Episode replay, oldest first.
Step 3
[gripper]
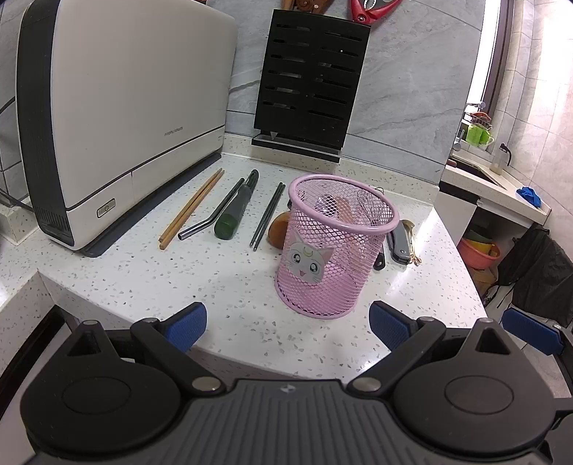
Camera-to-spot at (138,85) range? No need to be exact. Approx. 220 mm.
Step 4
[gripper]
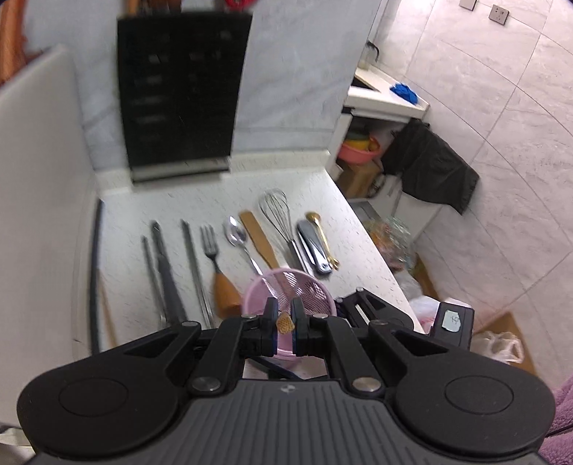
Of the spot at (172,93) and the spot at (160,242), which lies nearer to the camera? The spot at (172,93).
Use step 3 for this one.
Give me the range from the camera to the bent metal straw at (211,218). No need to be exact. Approx. 313 mm.
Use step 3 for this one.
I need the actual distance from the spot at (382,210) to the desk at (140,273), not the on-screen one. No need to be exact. Approx. 223 mm.
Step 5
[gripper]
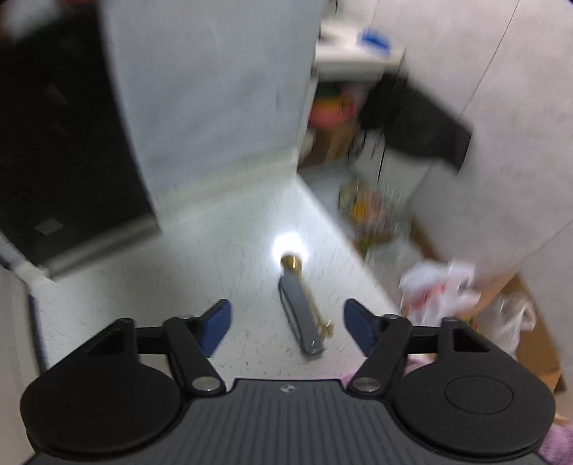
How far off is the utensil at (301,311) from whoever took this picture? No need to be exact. Approx. 283 mm.
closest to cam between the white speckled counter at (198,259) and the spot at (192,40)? The spot at (192,40).
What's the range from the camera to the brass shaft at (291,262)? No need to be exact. Approx. 318 mm.
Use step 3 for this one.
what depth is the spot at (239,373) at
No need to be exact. Approx. 184 mm.
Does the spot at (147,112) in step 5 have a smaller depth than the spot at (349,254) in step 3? No.
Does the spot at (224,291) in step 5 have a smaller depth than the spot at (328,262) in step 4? Yes.
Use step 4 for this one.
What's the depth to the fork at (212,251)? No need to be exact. Approx. 367 mm.
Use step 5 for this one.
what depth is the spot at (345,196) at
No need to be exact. Approx. 1328 mm.
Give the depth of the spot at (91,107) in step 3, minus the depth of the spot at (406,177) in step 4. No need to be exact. -1120 mm.
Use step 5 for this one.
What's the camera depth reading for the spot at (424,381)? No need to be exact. Approx. 57 mm.
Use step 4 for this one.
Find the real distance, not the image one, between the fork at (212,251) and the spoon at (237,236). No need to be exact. Approx. 43 mm.
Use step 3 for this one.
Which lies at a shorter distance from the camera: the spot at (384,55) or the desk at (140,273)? The desk at (140,273).
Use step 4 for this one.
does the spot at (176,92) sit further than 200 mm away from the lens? Yes.
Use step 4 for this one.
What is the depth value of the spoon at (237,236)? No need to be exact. Approx. 389 mm.
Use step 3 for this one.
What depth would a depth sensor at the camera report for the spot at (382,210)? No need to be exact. Approx. 215 mm.
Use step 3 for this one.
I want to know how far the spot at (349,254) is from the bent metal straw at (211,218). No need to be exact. Approx. 185 mm.
